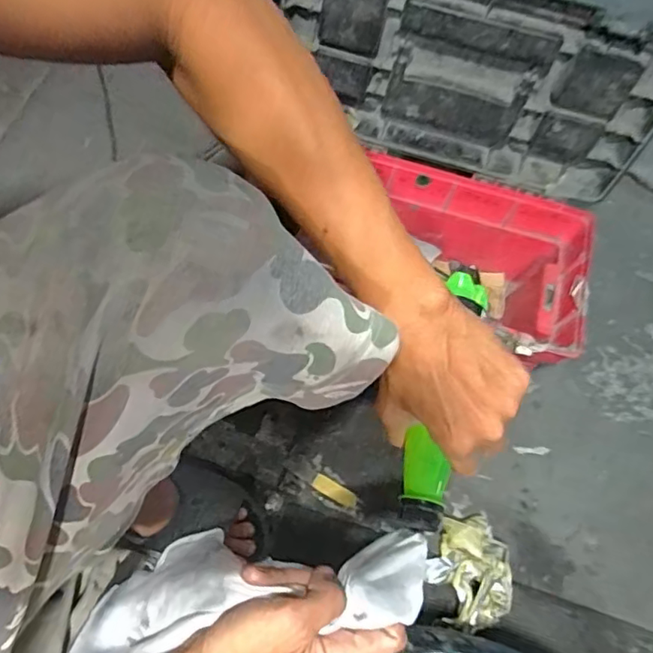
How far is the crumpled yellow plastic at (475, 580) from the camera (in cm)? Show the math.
Endpoints: (474, 514), (474, 632)
Actual size ≈ 13.7 cm
Size in pixels = 632 − 514 = 118 px
Focal length ≈ 550 px
Distance = focal length × actual size ÷ size in pixels = 550 × 13.7 ÷ 118 = 63.9 cm
